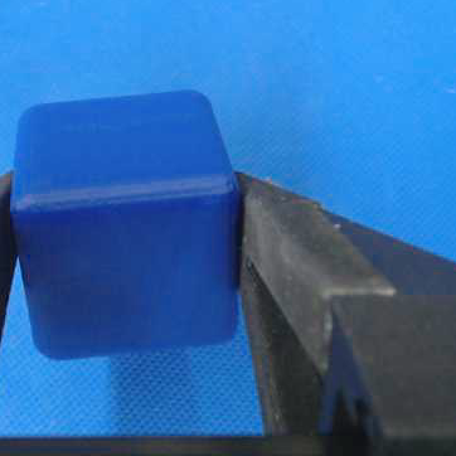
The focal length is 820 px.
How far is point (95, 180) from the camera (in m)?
0.132
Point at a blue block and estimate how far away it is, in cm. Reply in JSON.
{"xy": [126, 197], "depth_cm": 12.9}
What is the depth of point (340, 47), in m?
0.222
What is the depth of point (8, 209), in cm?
14.3
